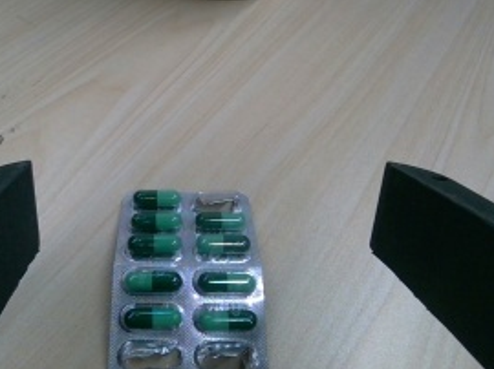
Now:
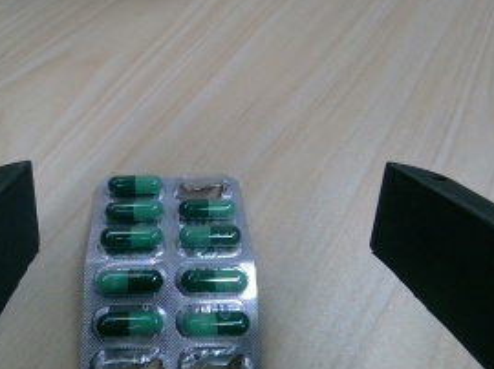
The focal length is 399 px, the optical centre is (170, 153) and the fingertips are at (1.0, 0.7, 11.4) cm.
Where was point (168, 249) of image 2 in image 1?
[185, 254]
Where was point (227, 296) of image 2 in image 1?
[238, 297]
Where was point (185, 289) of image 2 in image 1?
[201, 289]
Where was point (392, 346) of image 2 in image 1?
[386, 345]
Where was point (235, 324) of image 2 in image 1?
[244, 320]
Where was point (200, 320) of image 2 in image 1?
[213, 317]
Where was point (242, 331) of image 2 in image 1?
[250, 327]
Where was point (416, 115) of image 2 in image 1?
[410, 141]
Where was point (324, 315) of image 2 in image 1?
[324, 317]
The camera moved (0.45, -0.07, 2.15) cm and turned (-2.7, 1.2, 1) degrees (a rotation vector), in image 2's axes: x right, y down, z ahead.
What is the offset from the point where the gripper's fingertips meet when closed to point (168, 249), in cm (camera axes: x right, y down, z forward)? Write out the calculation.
In image 1: (185, 254)
Lens distortion: small
Without the rotation = (185, 254) rotated by (2.7, -1.2, -1) degrees = (178, 234)
Disparity in y = 234 − 249 = -15 px
Pixels from centre = 234 − 153 = 81 px
Depth = (focal length × move down − pixels from centre × move ahead) / disparity = (399 × (-0.07) − 81 × 2.15) / (-15) = (-27.93 − 174.15) / (-15) = -202.08 / (-15) = 13.5 cm
Right of the camera = (x − centre x) × depth / focal length = (168 − 170) × 13.5 / 399 = -0.1 cm
Down from the camera = (y − centre y) × depth / focal length = (249 − 153) × 13.5 / 399 = 3.2 cm
From the fingertips = (right, down, depth) − fingertips = (-0.1, 3.2, 13.5) − (1.0, 0.7, 11.4) = (-1.1, 2.5, 2.1) cm
Would the fingertips close on that exact spot? no
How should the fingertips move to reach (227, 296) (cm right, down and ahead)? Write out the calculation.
In image 1: (238, 297)
Lens distortion: small
Without the rotation = (238, 297) rotated by (2.7, -1.2, -1) degrees = (231, 275)
Disparity in y = 275 − 296 = -21 px
Pixels from centre = 275 − 153 = 122 px
Depth = (focal length × move down − pixels from centre × move ahead) / disparity = (399 × (-0.07) − 122 × 2.15) / (-21) = (-27.93 − 262.3) / (-21) = -290.23 / (-21) = 13.8 cm
Right of the camera = (x − centre x) × depth / focal length = (227 − 170) × 13.8 / 399 = 2.0 cm
Down from the camera = (y − centre y) × depth / focal length = (296 − 153) × 13.8 / 399 = 4.9 cm
From the fingertips = (right, down, depth) − fingertips = (2.0, 4.9, 13.8) − (1.0, 0.7, 11.4) = (1.0, 4.2, 2.4) cm
Would the fingertips close on that exact spot? no
